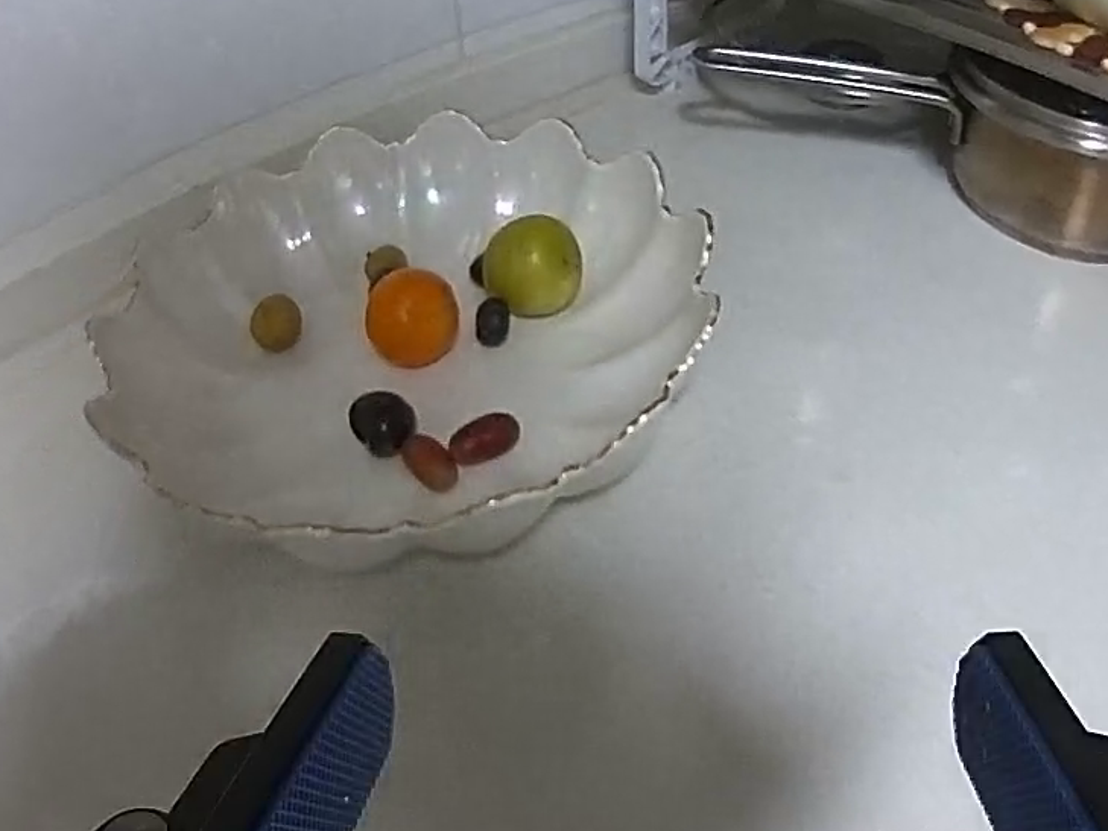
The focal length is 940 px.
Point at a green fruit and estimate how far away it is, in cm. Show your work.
Location: (537, 257)
Endpoints: (532, 214), (532, 316)
Span in the image = 316 - 214 = 102 px
True span ≈ 4.8 cm
Distance from the camera = focal length · true span / span in the image = 940 · 4.8 / 102 = 44.2 cm
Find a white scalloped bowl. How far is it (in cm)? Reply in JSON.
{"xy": [233, 429], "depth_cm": 39.8}
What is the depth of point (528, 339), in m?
0.447
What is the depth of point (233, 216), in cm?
43.8
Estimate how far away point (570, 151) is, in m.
0.475
